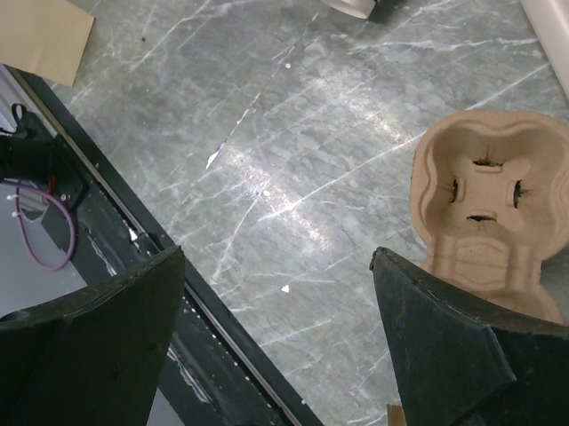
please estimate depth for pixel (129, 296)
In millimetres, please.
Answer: About 98 mm from the camera.
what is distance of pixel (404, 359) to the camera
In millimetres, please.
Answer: Estimated at 109 mm.
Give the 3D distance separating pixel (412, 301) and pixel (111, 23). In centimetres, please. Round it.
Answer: I'd say 58 cm.
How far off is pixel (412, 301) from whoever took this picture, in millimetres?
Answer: About 100 mm.
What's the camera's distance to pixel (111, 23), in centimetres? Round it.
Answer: Estimated at 50 cm.
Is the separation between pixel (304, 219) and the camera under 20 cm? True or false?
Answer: False
